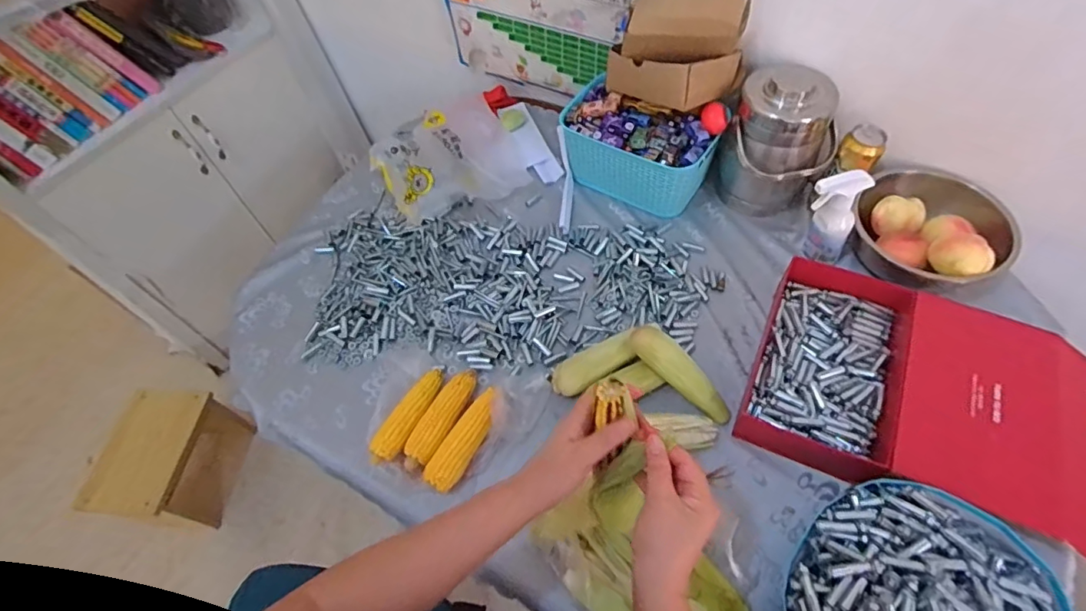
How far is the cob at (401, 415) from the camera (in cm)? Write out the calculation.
Opposite edges: (441, 368), (374, 462)
True size ~ 17.4 cm
Apparent size = sqrt((441 - 374)**2 + (462 - 368)**2) = 115 px
Focal length ~ 510 px
Depth = focal length * true size / apparent size = 510 * 17.4 / 115 = 77.2 cm
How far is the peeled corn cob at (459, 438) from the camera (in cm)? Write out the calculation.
Opposite edges: (497, 392), (431, 487)
True size ~ 16.7 cm
Apparent size = sqrt((497 - 431)**2 + (487 - 392)**2) = 116 px
Depth = focal length * true size / apparent size = 510 * 16.7 / 116 = 73.4 cm
